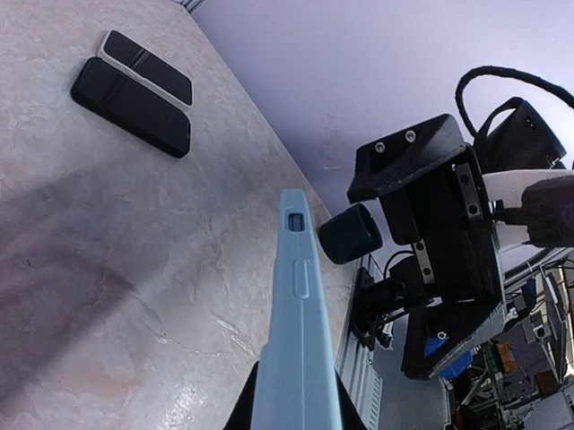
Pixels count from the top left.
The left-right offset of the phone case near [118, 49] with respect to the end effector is 21 cm to the left.
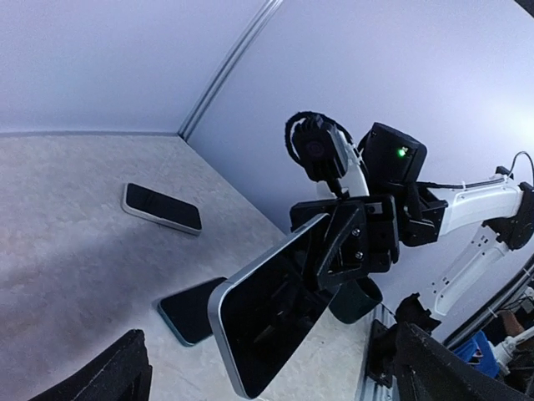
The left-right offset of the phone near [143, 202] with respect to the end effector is 21 cm to the left.
